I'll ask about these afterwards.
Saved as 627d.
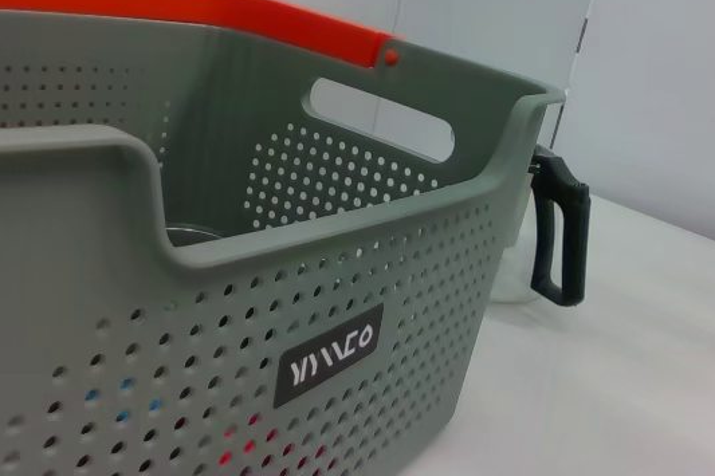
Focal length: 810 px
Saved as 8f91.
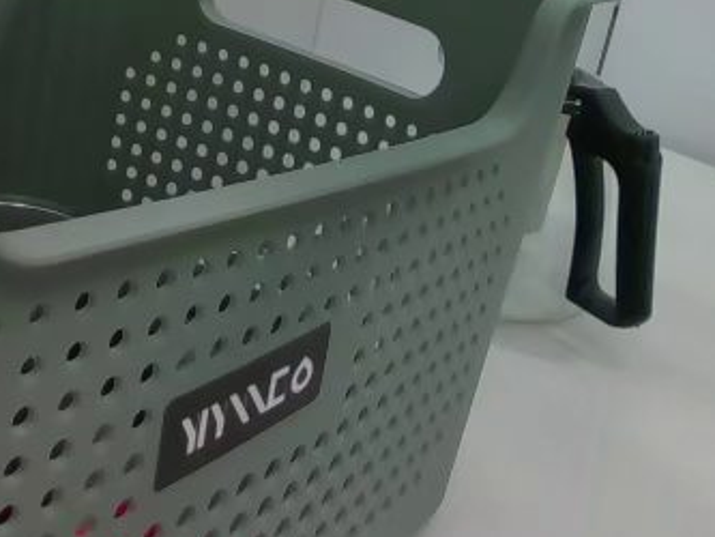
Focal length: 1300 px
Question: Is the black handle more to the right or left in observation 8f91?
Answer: Right.

